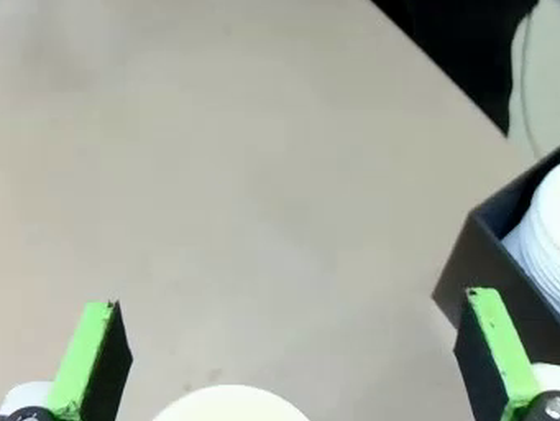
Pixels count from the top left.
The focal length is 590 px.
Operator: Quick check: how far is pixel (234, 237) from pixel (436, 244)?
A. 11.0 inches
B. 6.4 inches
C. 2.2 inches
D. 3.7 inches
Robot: B.
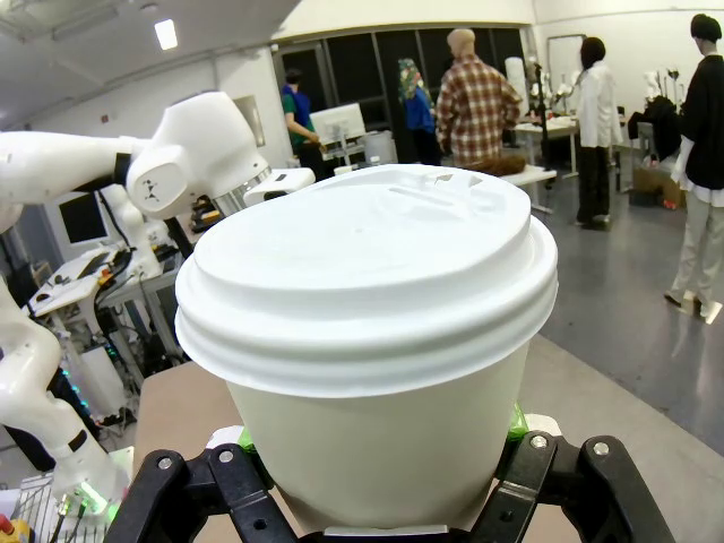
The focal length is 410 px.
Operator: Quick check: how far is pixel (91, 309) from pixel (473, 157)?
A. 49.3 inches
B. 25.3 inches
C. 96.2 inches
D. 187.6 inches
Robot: C.
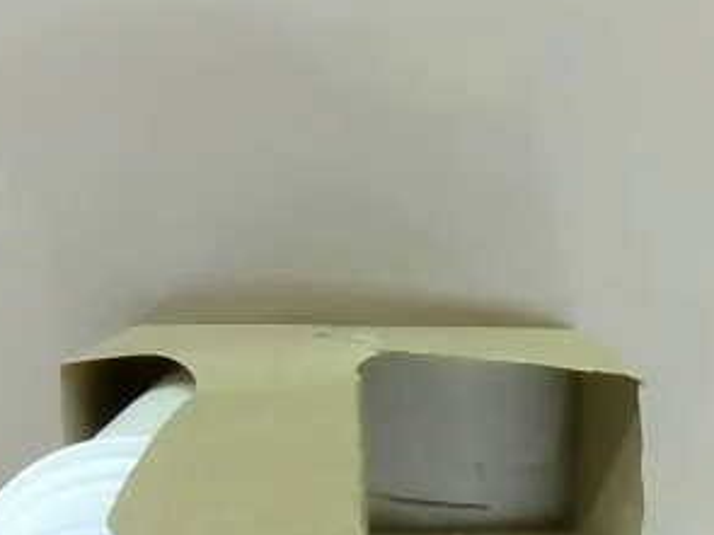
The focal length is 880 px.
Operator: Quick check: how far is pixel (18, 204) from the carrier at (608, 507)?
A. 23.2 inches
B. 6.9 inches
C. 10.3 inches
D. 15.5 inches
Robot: C.
